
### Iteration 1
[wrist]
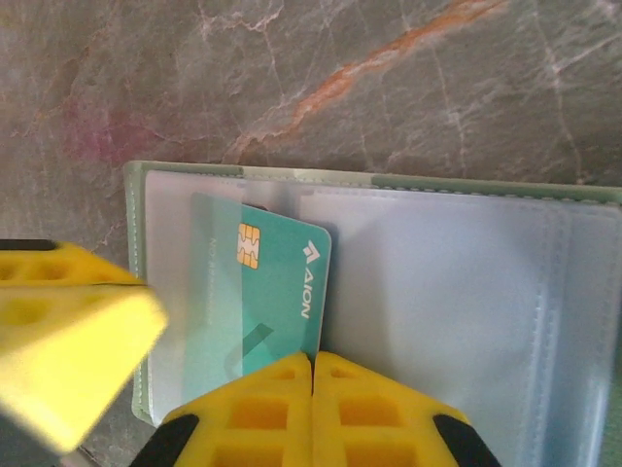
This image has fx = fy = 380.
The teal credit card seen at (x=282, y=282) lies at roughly 9.7 cm from the camera.
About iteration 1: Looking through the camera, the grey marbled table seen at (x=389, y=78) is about 8.7 cm away.

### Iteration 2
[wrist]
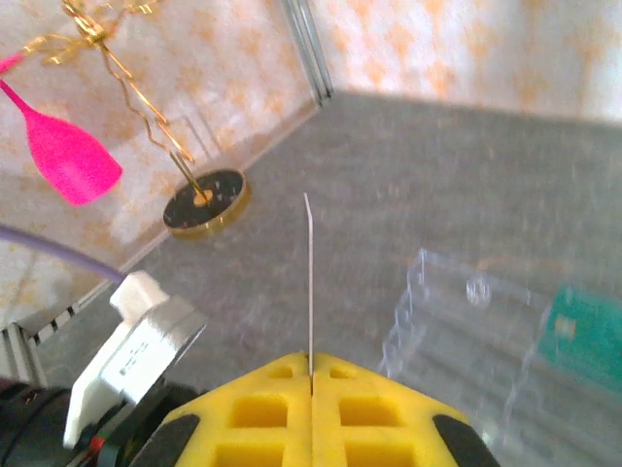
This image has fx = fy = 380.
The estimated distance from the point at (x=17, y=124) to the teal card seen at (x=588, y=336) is 69.0 cm.
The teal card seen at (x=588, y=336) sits 23.1 cm from the camera.
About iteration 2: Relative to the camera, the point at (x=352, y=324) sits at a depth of 40.5 cm.

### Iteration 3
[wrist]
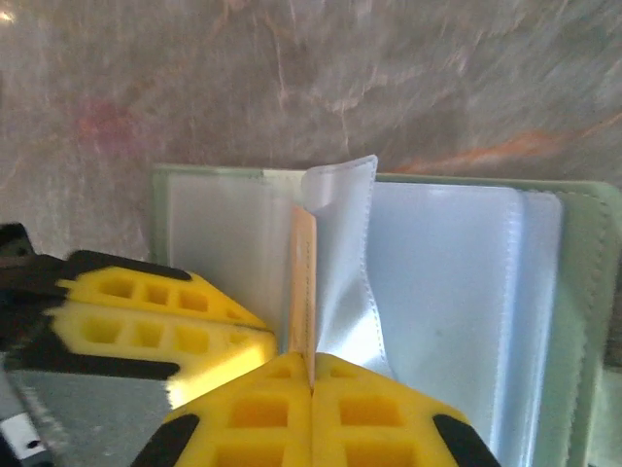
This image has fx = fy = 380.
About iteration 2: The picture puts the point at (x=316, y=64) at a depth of 81.1 cm.
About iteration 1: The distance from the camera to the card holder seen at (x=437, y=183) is 8.2 cm.
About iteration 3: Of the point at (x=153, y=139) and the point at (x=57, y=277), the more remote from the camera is the point at (x=153, y=139).
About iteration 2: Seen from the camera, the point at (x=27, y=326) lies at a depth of 61.9 cm.
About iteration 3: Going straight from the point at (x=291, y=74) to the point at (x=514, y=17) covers 7.3 cm.
